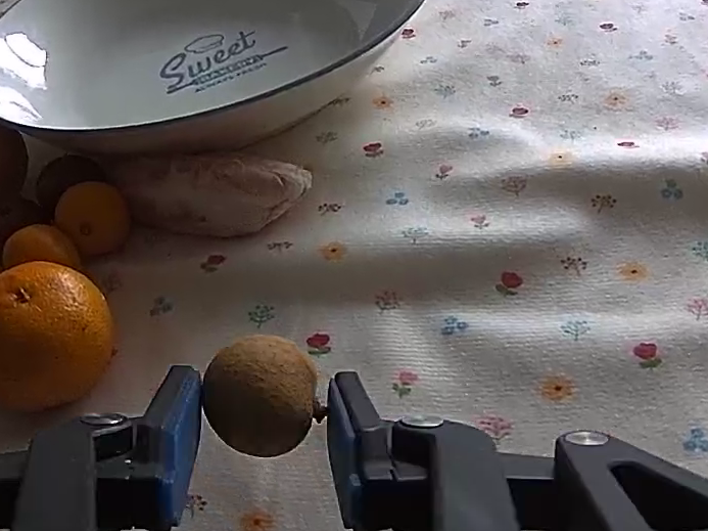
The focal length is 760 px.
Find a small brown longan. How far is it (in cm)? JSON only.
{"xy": [260, 396], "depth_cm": 13.5}
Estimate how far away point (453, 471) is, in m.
0.08
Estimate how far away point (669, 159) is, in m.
0.22
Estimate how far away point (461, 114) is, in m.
0.28
